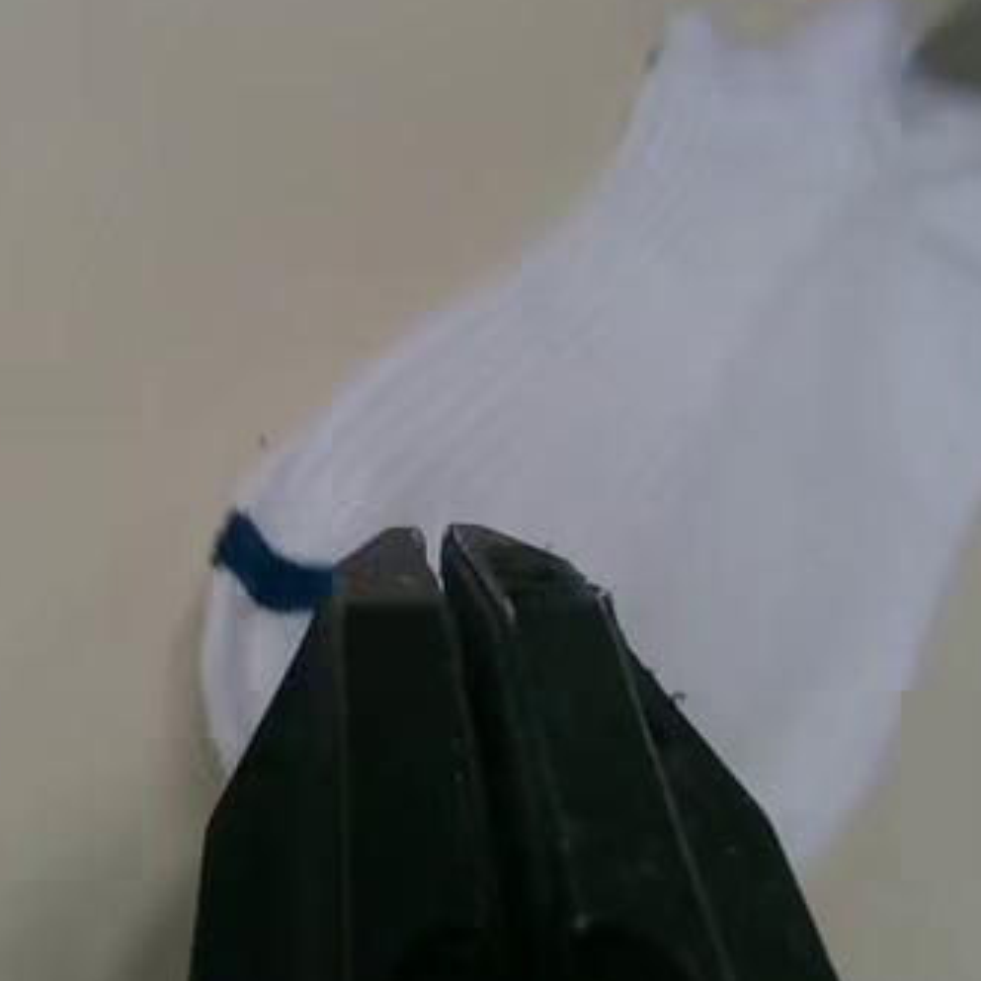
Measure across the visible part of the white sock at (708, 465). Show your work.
Physical size ~ 7.9 cm
Opposite edges: (439, 316), (939, 594)
Size in the image = sqrt((939 - 439)**2 + (594 - 316)**2) = 572 px
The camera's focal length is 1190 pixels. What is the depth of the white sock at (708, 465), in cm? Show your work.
Depth = focal length * physical size / size in the image = 1190 * 7.9 / 572 = 16.4 cm
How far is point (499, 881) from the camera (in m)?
0.063
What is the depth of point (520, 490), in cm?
15.1
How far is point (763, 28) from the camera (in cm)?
26.3
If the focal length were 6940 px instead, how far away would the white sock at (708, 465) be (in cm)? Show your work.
Depth = focal length * physical size / size in the image = 6940 * 7.9 / 572 = 95.8 cm
